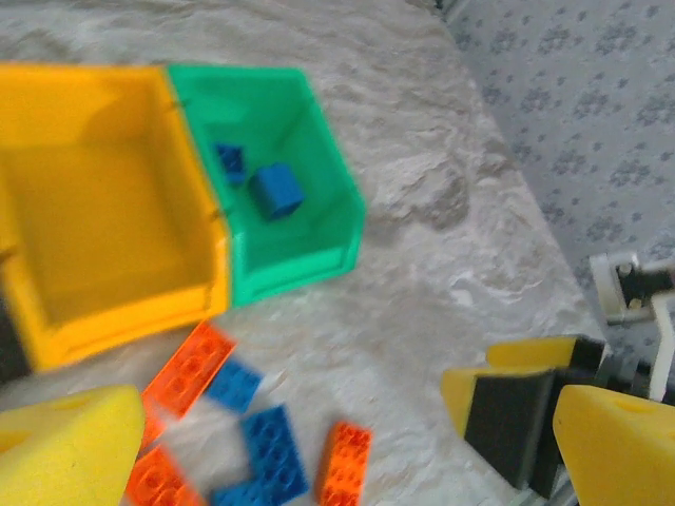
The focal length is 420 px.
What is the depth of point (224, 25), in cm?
44.7
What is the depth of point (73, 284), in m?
0.289
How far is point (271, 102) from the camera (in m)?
0.378
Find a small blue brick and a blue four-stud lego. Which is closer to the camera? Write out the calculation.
Small blue brick: at (268, 436), depth ~ 30.0 cm
Blue four-stud lego: at (230, 155), depth ~ 36.2 cm
Depths: 30.0 < 36.2
Answer: small blue brick
